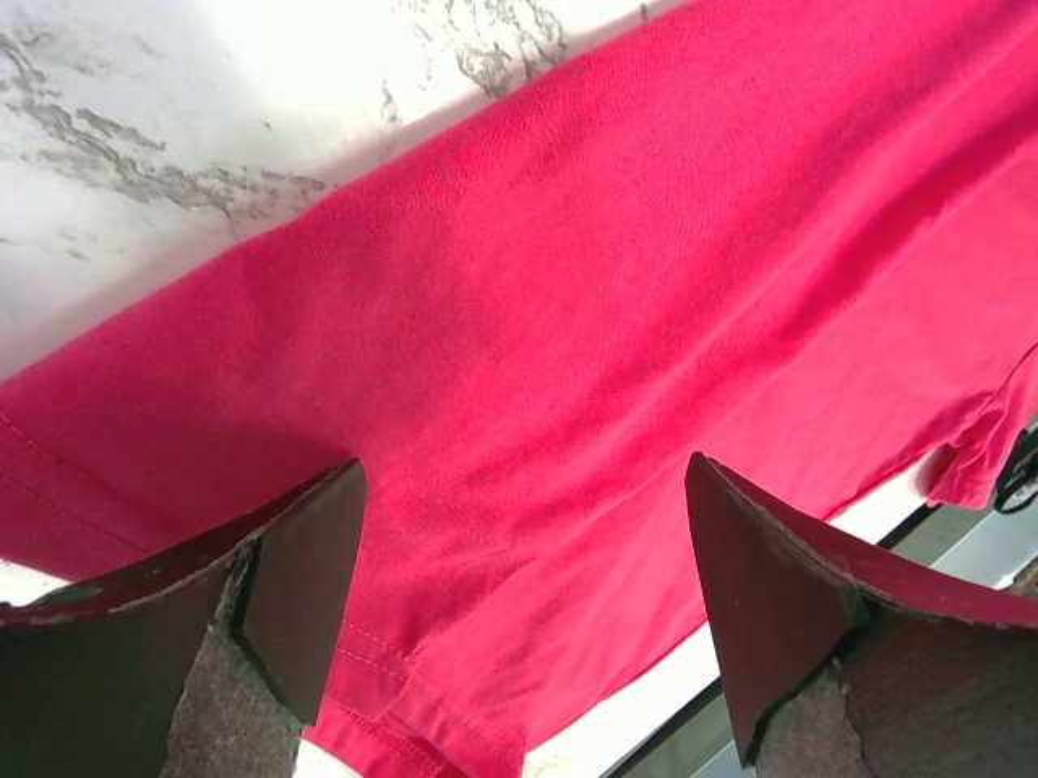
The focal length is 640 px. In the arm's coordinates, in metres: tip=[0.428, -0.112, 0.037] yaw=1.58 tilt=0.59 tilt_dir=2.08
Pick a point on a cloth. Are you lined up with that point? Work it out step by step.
Cloth: pixel (740, 239)
Where the gripper would land: (478, 421)
Offset right in the image ≈ 0.086 m
Offset up in the image ≈ 0.031 m
Image right, in the arm's axes = (cos(yaw), sin(yaw)) = (cos(1.58), sin(1.58)) = (-0.009, 1.000)
Image up, in the arm's axes = (-sin(yaw), cos(yaw)) = (-1.000, -0.009)
Move = offset right × image right + offset up × image up = 0.086 × (-0.009, 1.000) + 0.031 × (-1.000, -0.009) = (-0.032, 0.086) m
New position = tip + move = (0.428, -0.112) + (-0.032, 0.086) = (0.396, -0.026) m
Length of the move = √((-0.032)² + 0.086²) = 0.092 m
Lined up (within 0.02 m)? 0.092 ≥ 0.02, so no
